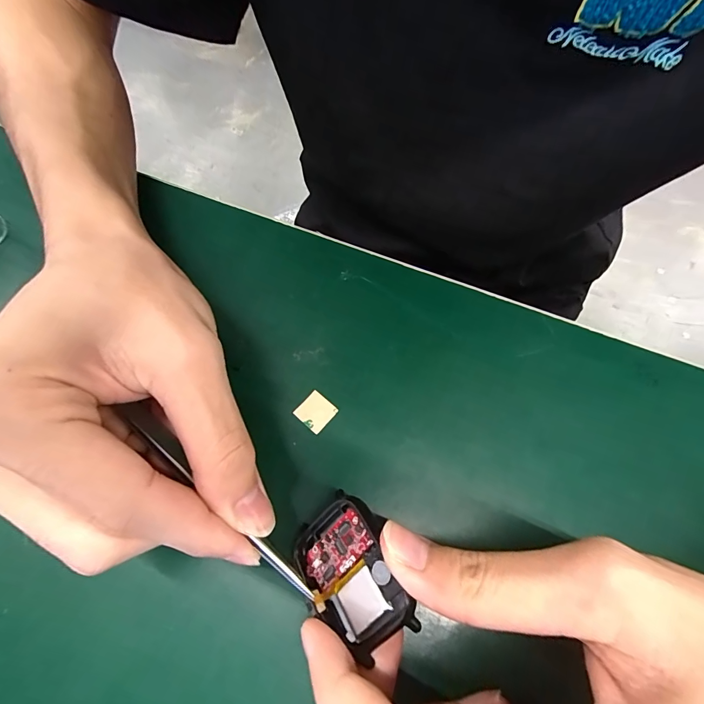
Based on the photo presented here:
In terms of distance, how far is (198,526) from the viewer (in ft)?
0.383

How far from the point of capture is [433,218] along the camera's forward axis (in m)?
0.345

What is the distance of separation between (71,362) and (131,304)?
2.6cm

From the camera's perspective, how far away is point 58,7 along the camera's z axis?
235 mm

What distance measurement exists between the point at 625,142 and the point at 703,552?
0.745 feet

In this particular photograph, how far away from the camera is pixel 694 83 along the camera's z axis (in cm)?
19.9

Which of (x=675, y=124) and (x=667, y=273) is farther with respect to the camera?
(x=667, y=273)

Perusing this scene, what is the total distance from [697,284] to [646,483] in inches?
52.37

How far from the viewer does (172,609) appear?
140 millimetres

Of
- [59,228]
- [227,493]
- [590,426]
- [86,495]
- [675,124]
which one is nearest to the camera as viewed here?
[86,495]

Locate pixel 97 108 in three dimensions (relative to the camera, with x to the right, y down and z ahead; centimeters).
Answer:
(-14.5, -13.9, 20.8)

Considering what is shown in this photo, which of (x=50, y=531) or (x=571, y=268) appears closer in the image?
(x=50, y=531)

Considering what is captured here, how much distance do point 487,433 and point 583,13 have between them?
0.707 ft

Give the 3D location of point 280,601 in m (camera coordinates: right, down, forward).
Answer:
(-0.027, 0.095, 0.143)

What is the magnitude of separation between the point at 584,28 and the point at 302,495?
0.274 m

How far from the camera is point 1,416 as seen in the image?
0.306 ft

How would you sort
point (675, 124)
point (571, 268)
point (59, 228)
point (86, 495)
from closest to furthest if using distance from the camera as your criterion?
1. point (86, 495)
2. point (59, 228)
3. point (675, 124)
4. point (571, 268)

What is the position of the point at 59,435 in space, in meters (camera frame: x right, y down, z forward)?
(-0.078, 0.022, 0.099)

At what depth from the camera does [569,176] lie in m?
0.255

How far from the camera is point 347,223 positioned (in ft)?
1.434

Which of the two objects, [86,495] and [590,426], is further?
[590,426]

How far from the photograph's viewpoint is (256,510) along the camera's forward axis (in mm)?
131

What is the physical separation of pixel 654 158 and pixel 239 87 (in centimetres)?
162.2
